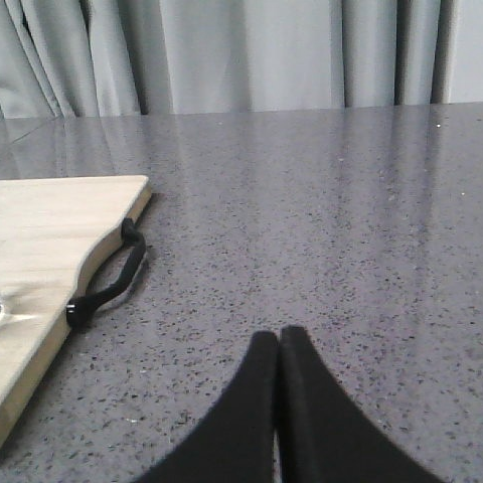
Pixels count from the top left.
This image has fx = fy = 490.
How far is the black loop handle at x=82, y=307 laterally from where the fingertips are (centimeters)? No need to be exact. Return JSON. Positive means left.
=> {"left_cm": 10}
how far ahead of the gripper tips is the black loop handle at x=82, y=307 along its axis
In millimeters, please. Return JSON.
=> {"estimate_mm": 131}
